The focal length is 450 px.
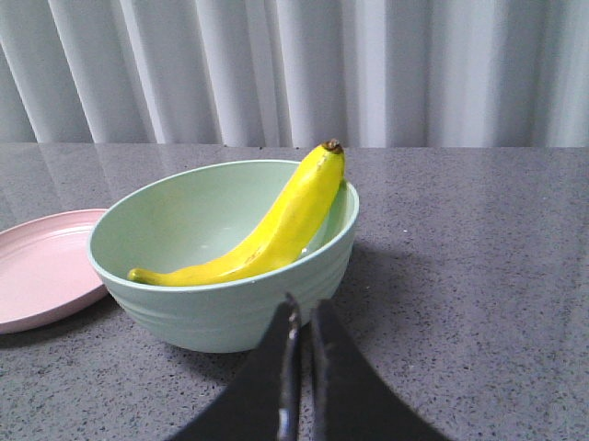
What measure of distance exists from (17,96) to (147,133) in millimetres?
280

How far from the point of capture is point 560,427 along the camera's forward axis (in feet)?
0.85

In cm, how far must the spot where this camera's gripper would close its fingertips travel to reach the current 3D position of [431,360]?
22.6

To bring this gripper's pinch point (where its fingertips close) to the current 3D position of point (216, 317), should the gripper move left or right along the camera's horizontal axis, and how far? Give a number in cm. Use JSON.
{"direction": "left", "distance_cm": 4.8}

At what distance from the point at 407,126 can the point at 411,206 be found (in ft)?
0.70

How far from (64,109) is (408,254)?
0.76 meters

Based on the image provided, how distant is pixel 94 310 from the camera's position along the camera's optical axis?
40.0 cm

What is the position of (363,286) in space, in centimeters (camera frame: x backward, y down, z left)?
(-39.3, 6.6, -5.7)

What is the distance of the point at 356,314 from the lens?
361mm

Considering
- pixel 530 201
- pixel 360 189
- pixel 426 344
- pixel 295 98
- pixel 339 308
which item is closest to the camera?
pixel 426 344

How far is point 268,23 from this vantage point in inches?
26.94

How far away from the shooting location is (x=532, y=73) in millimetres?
607

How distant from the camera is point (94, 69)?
817 mm

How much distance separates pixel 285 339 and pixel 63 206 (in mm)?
625

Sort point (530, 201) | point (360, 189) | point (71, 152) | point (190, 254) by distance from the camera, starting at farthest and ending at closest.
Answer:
1. point (71, 152)
2. point (360, 189)
3. point (530, 201)
4. point (190, 254)

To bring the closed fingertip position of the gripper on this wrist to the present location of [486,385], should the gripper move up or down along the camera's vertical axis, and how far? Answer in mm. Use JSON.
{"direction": "down", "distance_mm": 79}

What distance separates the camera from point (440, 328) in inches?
13.29

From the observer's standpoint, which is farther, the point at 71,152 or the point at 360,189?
the point at 71,152

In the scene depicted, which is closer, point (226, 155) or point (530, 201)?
point (530, 201)

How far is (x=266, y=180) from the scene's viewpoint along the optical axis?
418 mm

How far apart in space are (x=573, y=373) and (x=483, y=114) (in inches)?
16.71

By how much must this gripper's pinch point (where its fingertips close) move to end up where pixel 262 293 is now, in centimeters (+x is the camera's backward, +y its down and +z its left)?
(-14.4, 1.6, 2.1)

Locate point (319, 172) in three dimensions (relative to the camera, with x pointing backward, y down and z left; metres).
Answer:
(-0.350, -0.030, -0.017)

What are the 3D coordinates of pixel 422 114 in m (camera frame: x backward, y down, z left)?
(-0.680, -0.145, -0.188)

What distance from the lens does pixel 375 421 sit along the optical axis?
0.07 meters

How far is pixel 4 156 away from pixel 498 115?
2.900ft

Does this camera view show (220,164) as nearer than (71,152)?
Yes
